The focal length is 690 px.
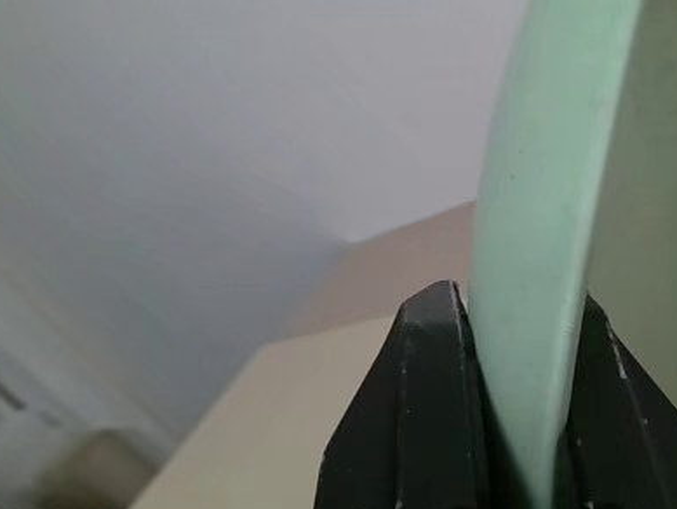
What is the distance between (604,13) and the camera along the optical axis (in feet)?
0.206

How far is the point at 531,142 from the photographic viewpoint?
67 millimetres

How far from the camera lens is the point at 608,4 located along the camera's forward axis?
0.206 ft

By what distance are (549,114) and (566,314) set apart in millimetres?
20

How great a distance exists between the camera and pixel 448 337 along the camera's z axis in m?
0.070

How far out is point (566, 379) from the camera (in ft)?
0.199

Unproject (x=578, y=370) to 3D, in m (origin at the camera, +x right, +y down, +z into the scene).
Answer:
(0.023, 0.011, 0.064)

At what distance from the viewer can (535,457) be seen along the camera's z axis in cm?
6.1

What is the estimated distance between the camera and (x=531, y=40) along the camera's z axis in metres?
0.074

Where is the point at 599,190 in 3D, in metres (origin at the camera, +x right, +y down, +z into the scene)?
(0.023, -0.006, 0.059)

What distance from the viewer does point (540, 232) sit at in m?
0.064

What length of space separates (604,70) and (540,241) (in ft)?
0.054

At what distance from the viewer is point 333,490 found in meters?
0.061

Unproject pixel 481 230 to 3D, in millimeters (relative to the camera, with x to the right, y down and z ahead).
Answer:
(15, -2, 73)
